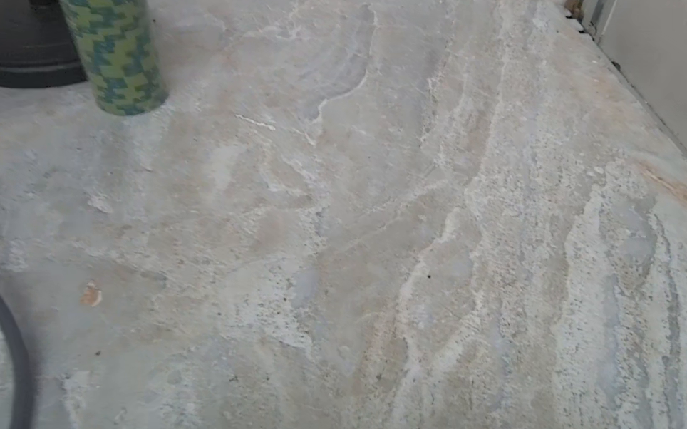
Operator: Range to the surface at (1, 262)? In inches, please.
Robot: 9.3 in
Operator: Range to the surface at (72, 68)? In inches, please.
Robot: 12.6 in
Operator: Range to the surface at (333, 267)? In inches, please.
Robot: 9.3 in
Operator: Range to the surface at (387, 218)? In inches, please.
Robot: 10.1 in
